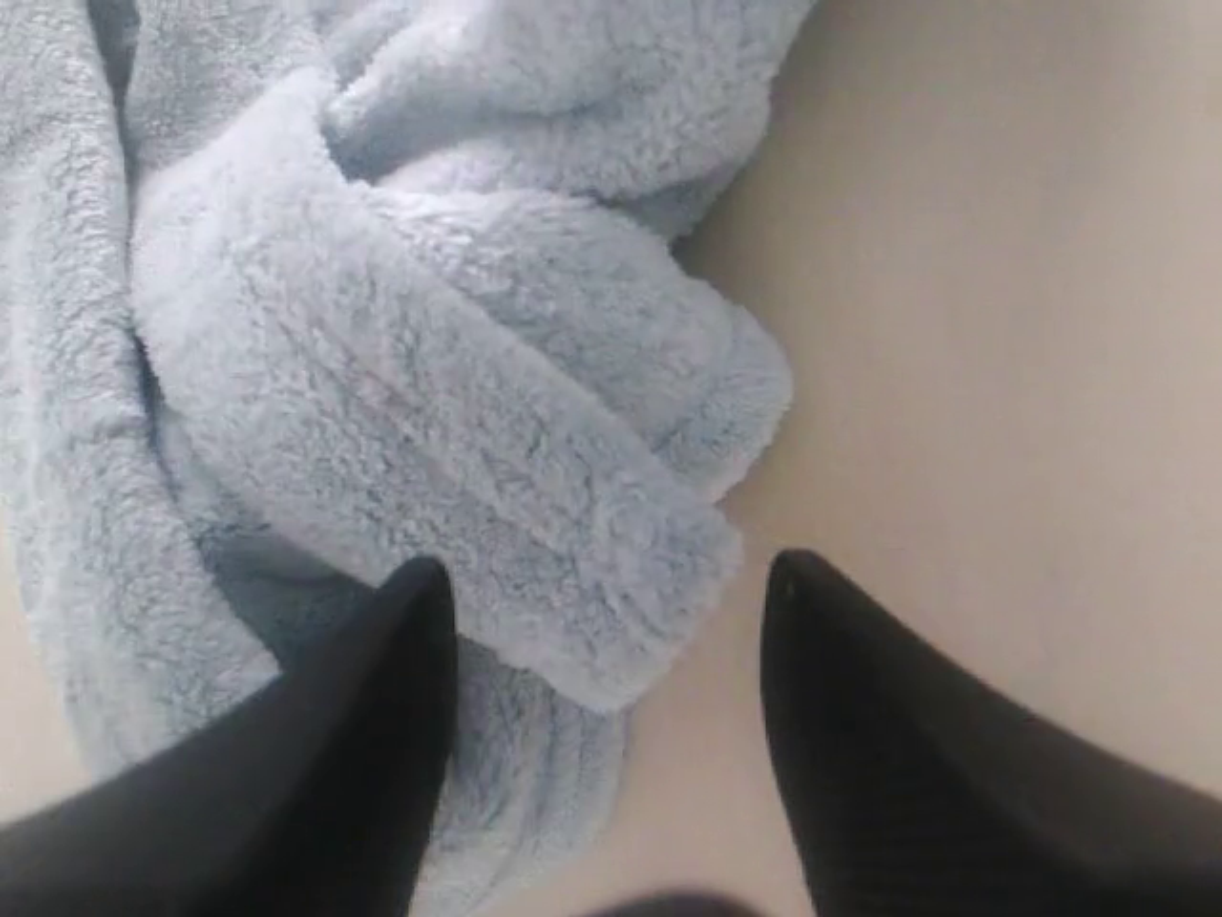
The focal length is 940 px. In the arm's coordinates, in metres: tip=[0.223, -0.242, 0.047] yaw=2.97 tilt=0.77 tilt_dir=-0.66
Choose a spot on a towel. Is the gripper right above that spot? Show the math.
Towel: pixel (478, 383)
Spot straight below the gripper: (863, 582)
Offset right in the picture ≈ -0.034 m
Offset up in the picture ≈ 0.036 m
Picture right, in the arm's axes = (cos(yaw), sin(yaw)) = (cos(2.97), sin(2.97)) = (-0.985, 0.171)
Picture up, in the arm's axes = (-sin(yaw), cos(yaw)) = (-0.171, -0.985)
Move = offset right × picture right + offset up × picture up = -0.034 × (-0.985, 0.171) + 0.036 × (-0.171, -0.985) = (0.027, -0.041) m
Target = tip + move = (0.223, -0.242) + (0.027, -0.041) = (0.250, -0.283) m
Distance to move = √(0.027² + (-0.041)²) = 0.049 m
Lined up (within 0.02 m)? 0.049 ≥ 0.02, so no
